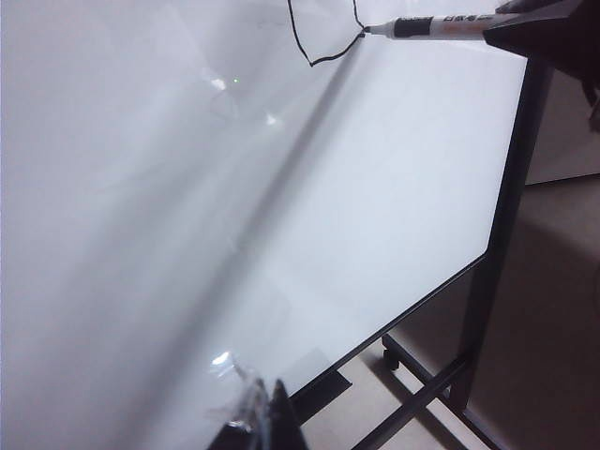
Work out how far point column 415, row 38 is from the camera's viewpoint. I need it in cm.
29.5

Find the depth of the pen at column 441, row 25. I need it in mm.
274

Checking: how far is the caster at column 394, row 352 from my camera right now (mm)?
1221

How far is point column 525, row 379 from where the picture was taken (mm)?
1187

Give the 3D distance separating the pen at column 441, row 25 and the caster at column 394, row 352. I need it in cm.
107.8

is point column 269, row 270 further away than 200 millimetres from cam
yes

